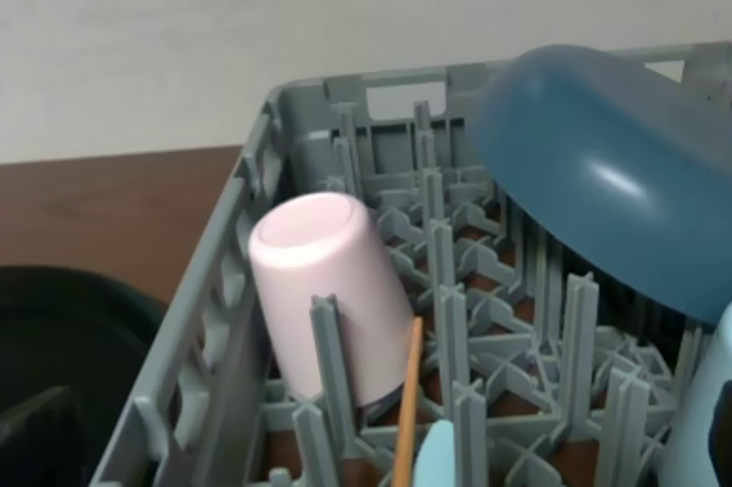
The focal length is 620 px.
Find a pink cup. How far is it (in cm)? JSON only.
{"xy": [317, 252], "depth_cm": 26.0}
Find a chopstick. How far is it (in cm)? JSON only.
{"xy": [406, 440], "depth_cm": 25.1}
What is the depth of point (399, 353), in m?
0.291
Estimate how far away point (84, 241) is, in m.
0.491
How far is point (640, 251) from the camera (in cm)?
24.0
